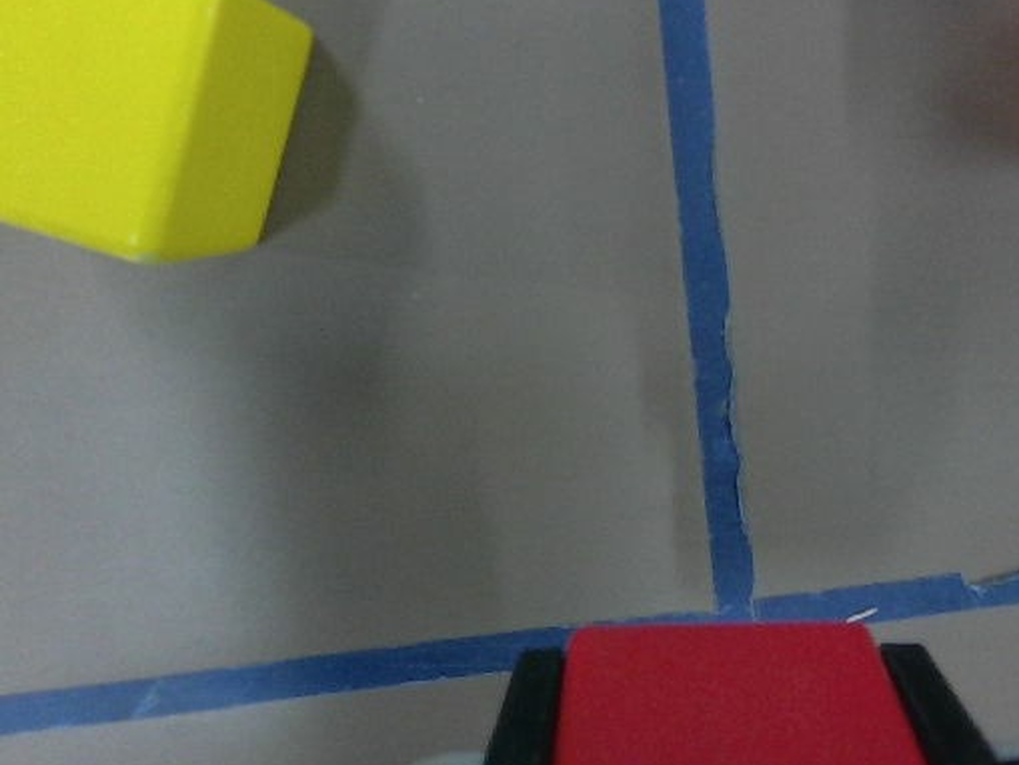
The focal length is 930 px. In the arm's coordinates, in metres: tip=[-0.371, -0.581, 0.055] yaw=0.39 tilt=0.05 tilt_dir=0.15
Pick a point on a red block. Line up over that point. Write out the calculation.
Red block: at (727, 731)
Where the gripper would land: (687, 574)
Error right in the image ≈ -0.003 m
Error up in the image ≈ 0.016 m, after correcting for the viewing angle (in raw pixels, the point is below the landing spot)
Image right, in the arm's axes = (cos(yaw), sin(yaw)) = (cos(0.39), sin(0.39)) = (0.925, 0.380)
Image up, in the arm's axes = (-sin(yaw), cos(yaw)) = (-0.380, 0.925)
Move = error right × image right + error up × image up = -0.003 × (0.925, 0.380) + 0.016 × (-0.380, 0.925) = (-0.009, 0.014) m
Goal = tip + move = (-0.371, -0.581) + (-0.009, 0.014) = (-0.380, -0.567) m
Distance to move = √((-0.009)² + 0.014²) = 0.017 m
Lined up before the move (within 0.02 m)? 0.017 < 0.02, so yes
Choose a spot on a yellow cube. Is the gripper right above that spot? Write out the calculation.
Yellow cube: at (149, 75)
Where the gripper would land: (687, 574)
Error right in the image ≈ -0.089 m
Error up in the image ≈ 0.106 m
Image right, in the arm's axes = (cos(yaw), sin(yaw)) = (cos(0.39), sin(0.39)) = (0.925, 0.380)
Image up, in the arm's axes = (-sin(yaw), cos(yaw)) = (-0.380, 0.925)
Move = error right × image right + error up × image up = -0.089 × (0.925, 0.380) + 0.106 × (-0.380, 0.925) = (-0.123, 0.064) m
Goal = tip + move = (-0.371, -0.581) + (-0.123, 0.064) = (-0.494, -0.517) m
Distance to move = √((-0.123)² + 0.064²) = 0.139 m
Lined up (within 0.02 m)? 0.139 ≥ 0.02, so no
